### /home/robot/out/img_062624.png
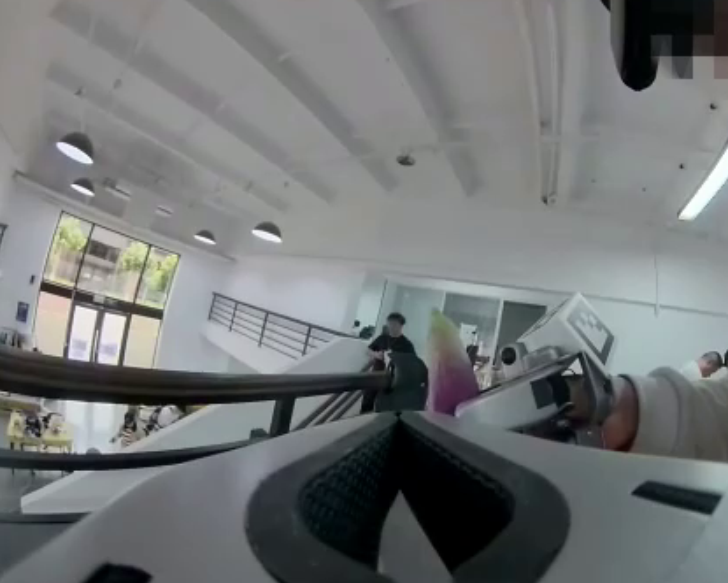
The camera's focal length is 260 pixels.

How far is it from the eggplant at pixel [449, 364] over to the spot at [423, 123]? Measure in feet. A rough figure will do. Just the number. 10
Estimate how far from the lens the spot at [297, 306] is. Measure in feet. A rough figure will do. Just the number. 16
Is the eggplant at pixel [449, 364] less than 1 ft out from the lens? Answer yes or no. yes
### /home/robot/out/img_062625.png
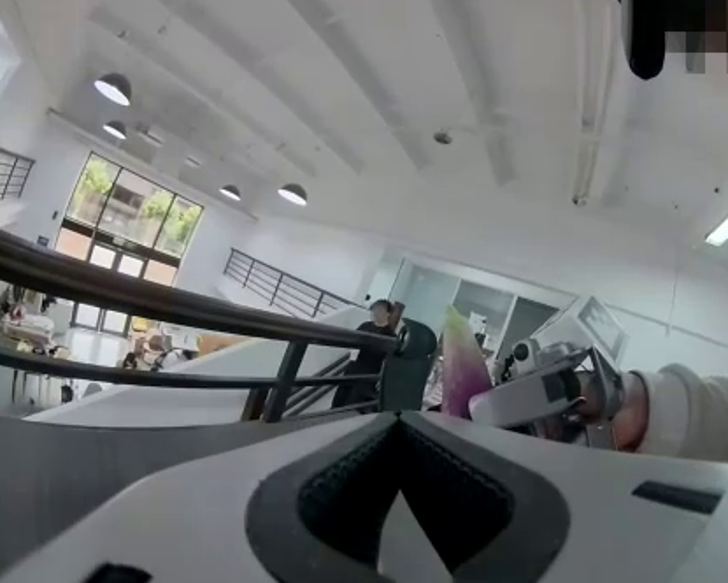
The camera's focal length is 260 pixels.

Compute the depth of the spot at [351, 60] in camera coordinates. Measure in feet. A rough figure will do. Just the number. 8
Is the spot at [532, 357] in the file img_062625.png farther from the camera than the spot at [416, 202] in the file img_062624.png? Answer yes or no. no
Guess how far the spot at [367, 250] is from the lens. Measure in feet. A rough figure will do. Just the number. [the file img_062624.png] 14
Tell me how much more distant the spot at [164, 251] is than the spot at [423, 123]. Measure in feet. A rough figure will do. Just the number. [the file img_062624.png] 10
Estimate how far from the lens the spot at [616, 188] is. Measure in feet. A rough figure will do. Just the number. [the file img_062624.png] 7
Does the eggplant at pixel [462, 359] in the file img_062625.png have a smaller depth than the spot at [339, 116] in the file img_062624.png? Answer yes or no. yes
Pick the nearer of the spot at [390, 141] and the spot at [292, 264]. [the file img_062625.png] spot at [390, 141]
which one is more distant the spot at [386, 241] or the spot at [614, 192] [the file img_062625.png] spot at [386, 241]
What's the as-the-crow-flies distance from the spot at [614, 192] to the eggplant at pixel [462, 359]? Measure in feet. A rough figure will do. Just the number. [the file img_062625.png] 12
